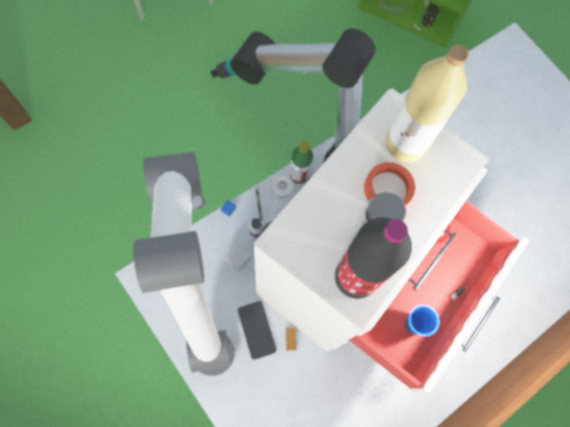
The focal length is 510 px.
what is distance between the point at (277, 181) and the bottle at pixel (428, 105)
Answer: ~0.80 m
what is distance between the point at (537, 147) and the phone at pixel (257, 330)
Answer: ~1.14 m
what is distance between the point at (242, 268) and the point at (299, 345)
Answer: ~0.28 m
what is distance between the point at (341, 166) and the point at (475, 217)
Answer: ~0.42 m
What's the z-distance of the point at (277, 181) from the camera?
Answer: ~1.61 m
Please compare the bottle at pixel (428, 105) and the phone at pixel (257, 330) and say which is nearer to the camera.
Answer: The bottle
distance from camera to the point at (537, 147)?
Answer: ~1.72 m
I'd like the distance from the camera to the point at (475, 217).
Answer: ~1.24 m
